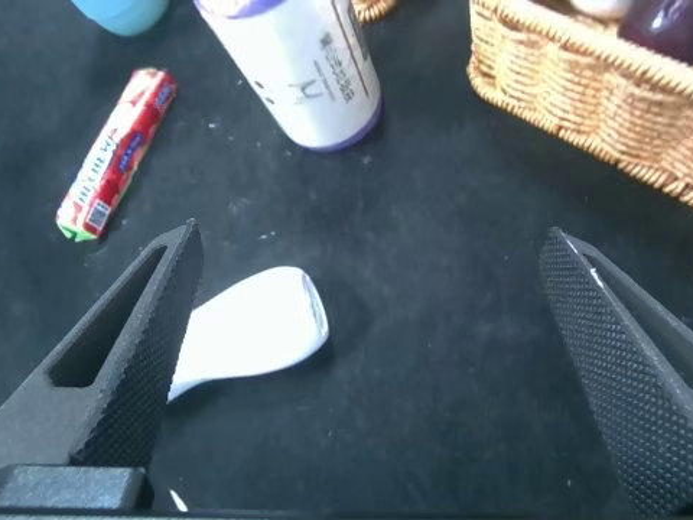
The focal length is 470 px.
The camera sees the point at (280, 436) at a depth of 228 millimetres.
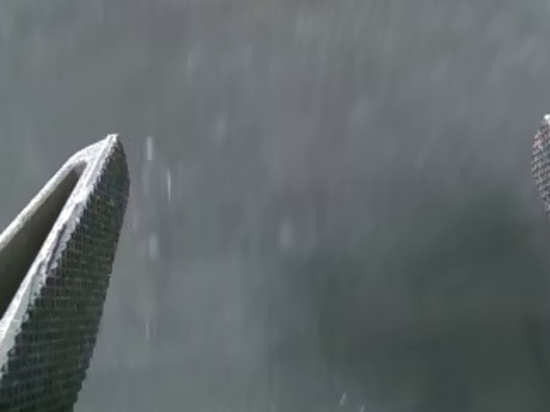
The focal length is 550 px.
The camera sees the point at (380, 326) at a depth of 248 millimetres.
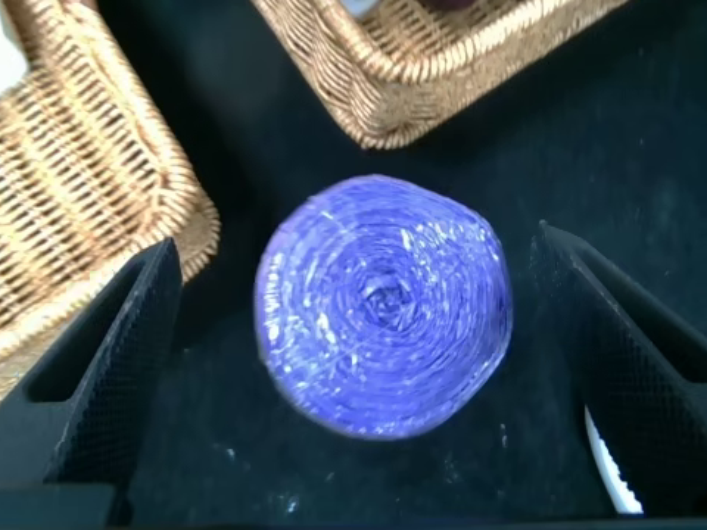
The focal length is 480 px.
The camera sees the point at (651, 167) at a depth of 248 millimetres.
